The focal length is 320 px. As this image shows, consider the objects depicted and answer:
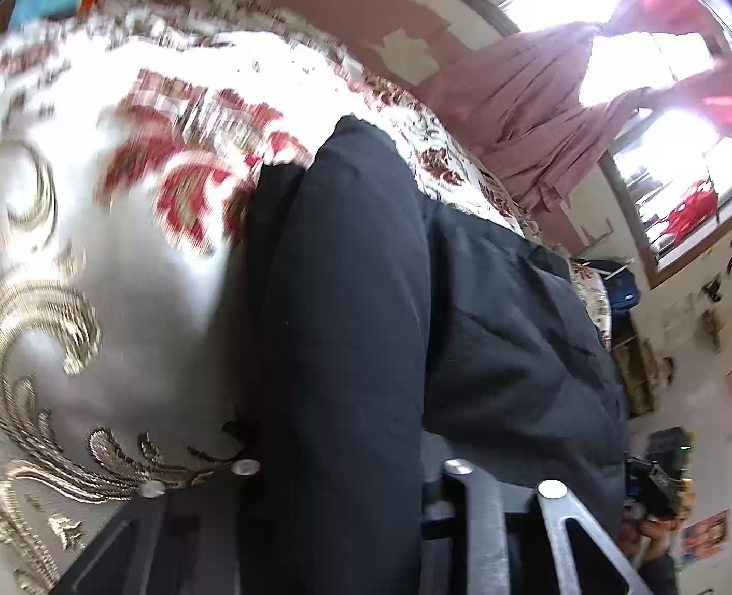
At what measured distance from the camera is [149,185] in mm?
93

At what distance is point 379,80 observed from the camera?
693mm

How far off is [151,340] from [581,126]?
134.2cm

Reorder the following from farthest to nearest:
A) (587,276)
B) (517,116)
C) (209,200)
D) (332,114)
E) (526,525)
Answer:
(587,276), (517,116), (332,114), (209,200), (526,525)

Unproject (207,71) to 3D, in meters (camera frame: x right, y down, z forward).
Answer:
(-0.100, -0.152, 0.152)

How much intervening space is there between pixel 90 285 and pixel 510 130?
1.215 meters

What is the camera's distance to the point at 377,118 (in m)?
0.393

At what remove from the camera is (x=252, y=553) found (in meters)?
0.049

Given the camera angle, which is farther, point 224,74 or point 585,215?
point 585,215

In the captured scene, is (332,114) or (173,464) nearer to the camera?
(173,464)

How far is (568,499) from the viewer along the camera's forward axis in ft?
0.192

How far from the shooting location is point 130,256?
0.081 meters

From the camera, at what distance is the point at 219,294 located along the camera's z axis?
10.2 centimetres

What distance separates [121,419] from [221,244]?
7.1 cm

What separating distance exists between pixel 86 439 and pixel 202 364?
45 mm

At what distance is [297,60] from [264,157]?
10.69 inches

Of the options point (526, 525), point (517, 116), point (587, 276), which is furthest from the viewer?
point (587, 276)

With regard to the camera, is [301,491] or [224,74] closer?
[301,491]

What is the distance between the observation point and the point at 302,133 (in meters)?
0.203

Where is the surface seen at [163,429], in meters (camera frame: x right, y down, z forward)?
(-0.059, 0.037, 0.074)

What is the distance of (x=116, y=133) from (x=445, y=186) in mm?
545

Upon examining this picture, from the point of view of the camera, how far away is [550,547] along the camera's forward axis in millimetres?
44

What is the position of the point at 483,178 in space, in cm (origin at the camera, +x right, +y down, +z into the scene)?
(38.6, -39.7, 95.2)
